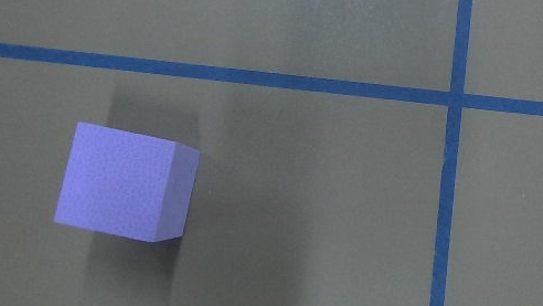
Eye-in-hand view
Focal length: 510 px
**How wide must the gripper open to fit around the purple block?
A) 46 mm B) 80 mm C) 139 mm**
B)

